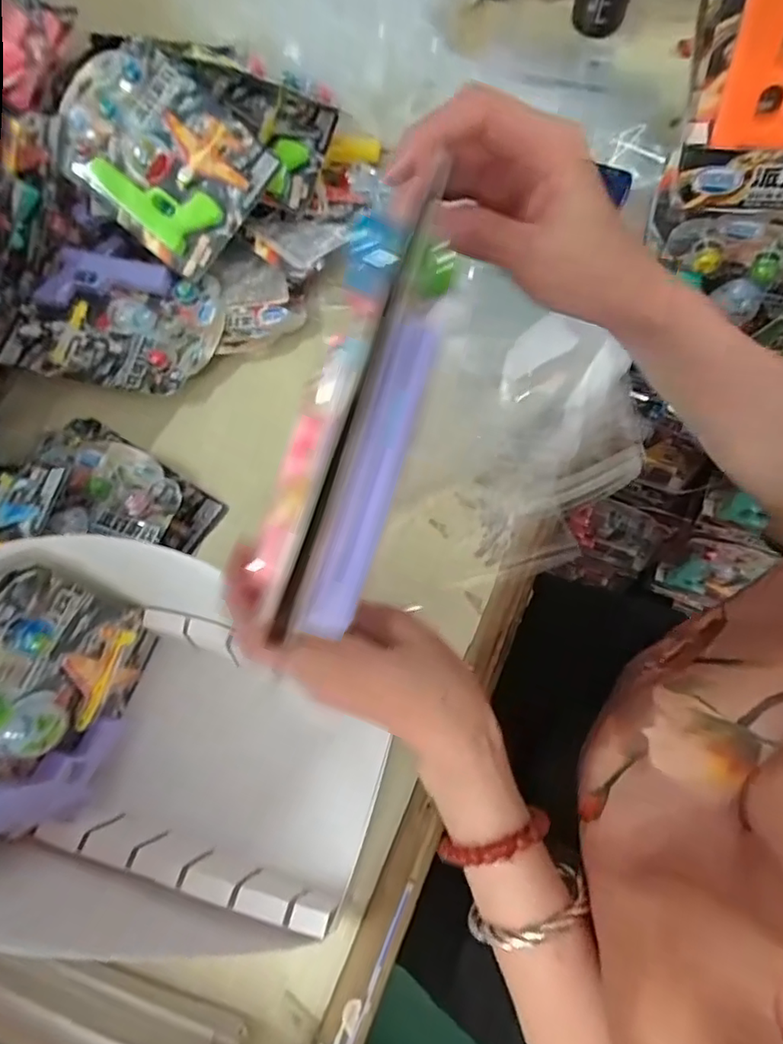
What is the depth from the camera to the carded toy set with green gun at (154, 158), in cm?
52.2
